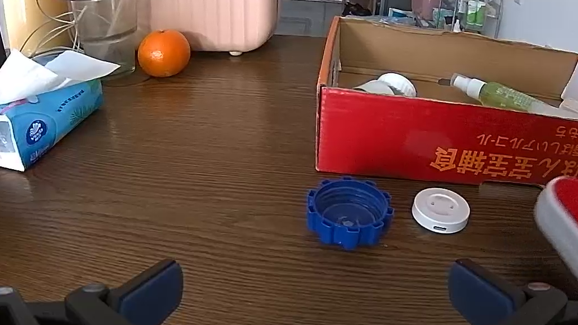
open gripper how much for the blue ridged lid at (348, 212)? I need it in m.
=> 0.054 m
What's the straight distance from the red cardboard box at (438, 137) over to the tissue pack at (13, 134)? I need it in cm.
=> 33.8 cm
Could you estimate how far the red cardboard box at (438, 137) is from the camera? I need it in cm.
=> 29.5 cm
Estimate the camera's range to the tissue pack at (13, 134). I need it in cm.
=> 27.8 cm
